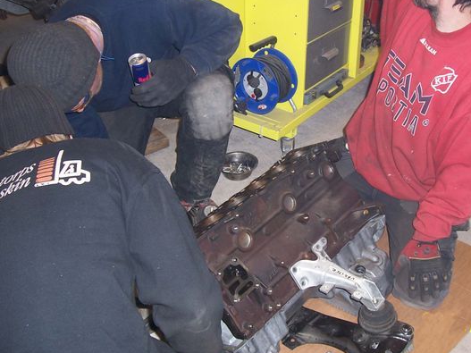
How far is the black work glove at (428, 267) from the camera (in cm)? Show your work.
Edge pixels: (424, 241), (424, 309)
Real size ≈ 18.7 cm
Apparent size = 309 - 241 = 68 px
Focal length ≈ 560 px
Depth = focal length × real size / apparent size = 560 × 18.7 / 68 = 154.0 cm
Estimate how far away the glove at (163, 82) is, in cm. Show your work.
Edge pixels: (138, 105), (184, 59)
Real size ≈ 18.8 cm
Apparent size = √((184 - 138)² + (105 - 59)²) = 65 px
Depth = focal length × real size / apparent size = 560 × 18.8 / 65 = 162.0 cm
